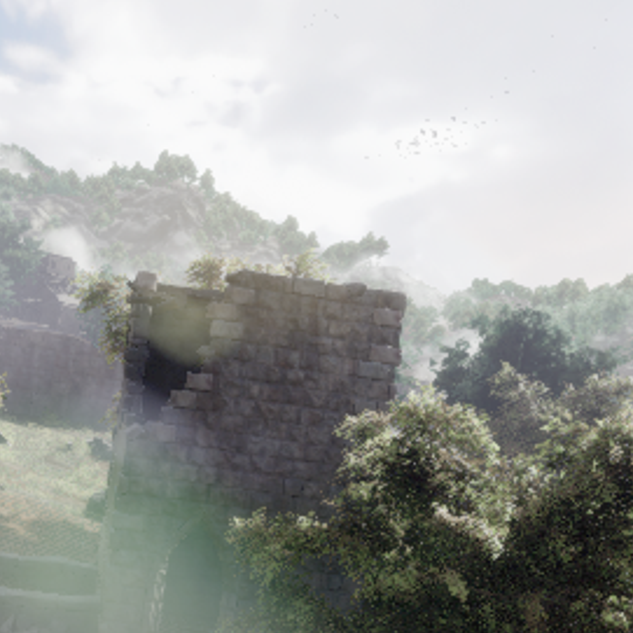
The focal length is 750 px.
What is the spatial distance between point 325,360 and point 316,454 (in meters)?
2.16

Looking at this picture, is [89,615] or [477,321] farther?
[477,321]

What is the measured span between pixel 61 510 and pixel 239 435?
14.9 m

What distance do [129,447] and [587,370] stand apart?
3048cm

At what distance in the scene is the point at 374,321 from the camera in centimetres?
1791

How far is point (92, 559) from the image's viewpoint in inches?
939

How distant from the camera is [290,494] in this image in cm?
1706

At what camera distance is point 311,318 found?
57.6ft

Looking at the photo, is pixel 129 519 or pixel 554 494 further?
pixel 129 519

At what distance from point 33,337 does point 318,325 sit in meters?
36.3

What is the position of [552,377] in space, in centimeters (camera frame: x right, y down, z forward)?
(1174, 348, 4230)

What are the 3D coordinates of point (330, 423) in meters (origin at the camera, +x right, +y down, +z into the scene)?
(0.19, 2.57, 17.53)

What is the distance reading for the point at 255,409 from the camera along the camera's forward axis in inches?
670

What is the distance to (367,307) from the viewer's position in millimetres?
17948

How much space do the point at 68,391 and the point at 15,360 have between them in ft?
13.8

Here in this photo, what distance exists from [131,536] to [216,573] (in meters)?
6.75

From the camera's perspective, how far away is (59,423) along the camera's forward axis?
152 ft

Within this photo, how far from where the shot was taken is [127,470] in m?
16.1

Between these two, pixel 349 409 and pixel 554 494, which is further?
pixel 349 409

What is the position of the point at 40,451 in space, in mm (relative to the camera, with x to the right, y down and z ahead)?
(-15511, 7728, 39311)

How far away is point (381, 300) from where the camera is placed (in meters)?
18.0

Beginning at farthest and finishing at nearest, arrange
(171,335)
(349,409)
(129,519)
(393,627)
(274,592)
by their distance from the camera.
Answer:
(171,335)
(349,409)
(129,519)
(274,592)
(393,627)

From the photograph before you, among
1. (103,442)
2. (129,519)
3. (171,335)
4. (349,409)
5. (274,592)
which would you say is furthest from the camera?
(103,442)
